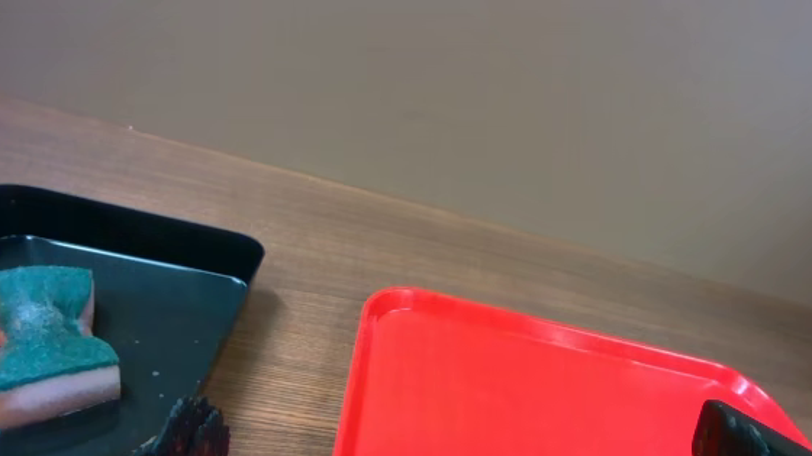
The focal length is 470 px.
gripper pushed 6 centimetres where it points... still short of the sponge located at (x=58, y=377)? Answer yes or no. Yes
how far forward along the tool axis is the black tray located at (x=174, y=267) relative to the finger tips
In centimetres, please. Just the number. 24.7
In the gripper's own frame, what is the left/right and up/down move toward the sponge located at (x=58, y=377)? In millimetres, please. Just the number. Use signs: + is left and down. +194, +77
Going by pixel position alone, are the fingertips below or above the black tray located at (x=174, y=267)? Below
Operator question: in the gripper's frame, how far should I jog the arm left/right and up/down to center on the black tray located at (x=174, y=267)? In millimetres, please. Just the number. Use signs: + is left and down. +218, +88
